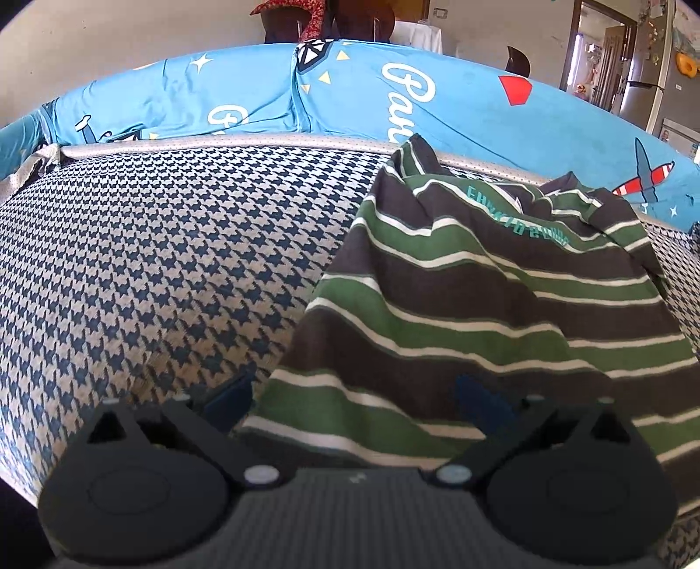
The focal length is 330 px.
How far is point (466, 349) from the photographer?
204 mm

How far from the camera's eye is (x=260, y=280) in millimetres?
247

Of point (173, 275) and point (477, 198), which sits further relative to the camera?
point (477, 198)

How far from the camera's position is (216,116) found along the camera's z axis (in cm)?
45.3

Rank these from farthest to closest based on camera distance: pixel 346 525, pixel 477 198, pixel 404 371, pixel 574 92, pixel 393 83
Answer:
pixel 574 92, pixel 393 83, pixel 477 198, pixel 404 371, pixel 346 525

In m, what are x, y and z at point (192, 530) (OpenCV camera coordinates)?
(-0.029, 0.040, 0.041)

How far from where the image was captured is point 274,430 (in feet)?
0.505

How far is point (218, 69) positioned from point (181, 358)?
50.5 centimetres

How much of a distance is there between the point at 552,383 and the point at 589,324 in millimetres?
92

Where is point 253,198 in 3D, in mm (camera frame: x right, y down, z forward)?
(-114, -114, 334)

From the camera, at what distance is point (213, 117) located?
45.4 centimetres

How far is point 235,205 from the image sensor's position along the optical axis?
0.324 meters

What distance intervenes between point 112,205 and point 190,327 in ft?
0.928

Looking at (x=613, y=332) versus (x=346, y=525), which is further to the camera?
(x=613, y=332)

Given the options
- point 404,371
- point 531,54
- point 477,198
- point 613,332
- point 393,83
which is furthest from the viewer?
point 531,54

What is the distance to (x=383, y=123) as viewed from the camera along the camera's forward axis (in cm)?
44.6

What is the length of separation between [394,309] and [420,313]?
1.9 centimetres

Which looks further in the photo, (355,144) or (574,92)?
(574,92)

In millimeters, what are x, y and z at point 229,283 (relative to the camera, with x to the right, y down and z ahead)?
(-101, -15, 244)

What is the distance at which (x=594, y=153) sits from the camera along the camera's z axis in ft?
1.337

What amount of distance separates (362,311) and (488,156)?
0.391m

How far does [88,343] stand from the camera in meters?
0.184

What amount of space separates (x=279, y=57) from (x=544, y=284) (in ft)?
1.637
